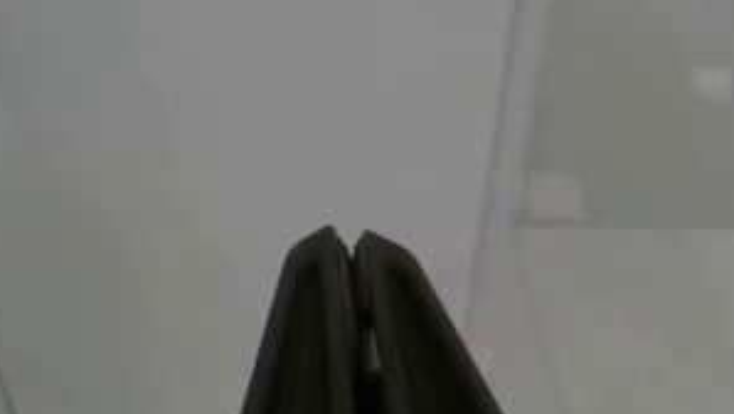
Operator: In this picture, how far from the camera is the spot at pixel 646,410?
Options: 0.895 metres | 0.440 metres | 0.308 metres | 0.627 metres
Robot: 0.895 metres
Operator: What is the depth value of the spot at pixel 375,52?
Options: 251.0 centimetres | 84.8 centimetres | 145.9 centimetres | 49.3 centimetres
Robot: 49.3 centimetres
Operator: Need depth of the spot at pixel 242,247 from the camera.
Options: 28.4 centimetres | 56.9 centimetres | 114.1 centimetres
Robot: 56.9 centimetres
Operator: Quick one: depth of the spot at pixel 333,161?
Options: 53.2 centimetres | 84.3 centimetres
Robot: 53.2 centimetres
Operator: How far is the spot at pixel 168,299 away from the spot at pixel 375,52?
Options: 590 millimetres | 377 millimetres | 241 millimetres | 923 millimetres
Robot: 241 millimetres
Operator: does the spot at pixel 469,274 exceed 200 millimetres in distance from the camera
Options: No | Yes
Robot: Yes
